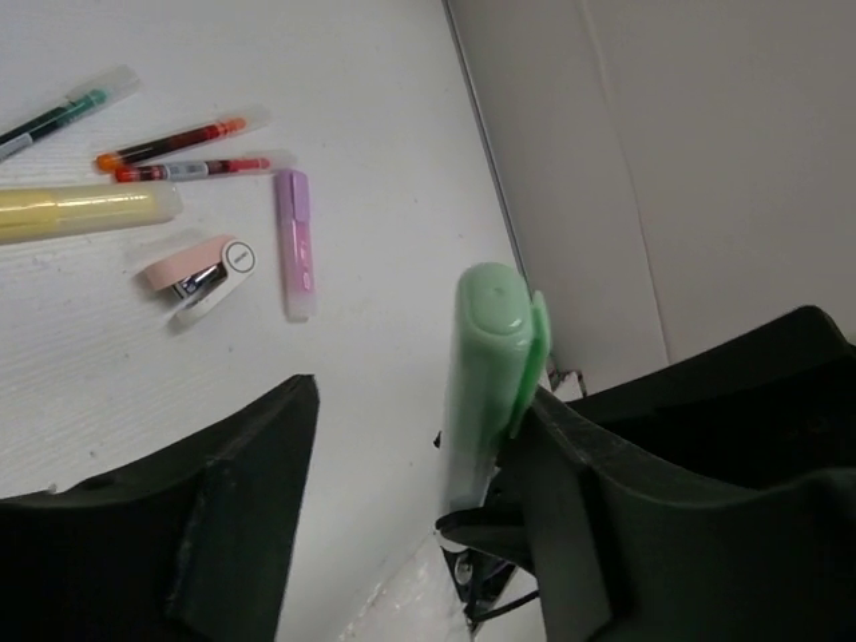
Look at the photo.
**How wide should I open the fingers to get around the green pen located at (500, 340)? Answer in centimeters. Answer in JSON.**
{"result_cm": 1.8}

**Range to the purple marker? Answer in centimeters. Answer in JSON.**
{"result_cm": 40.9}

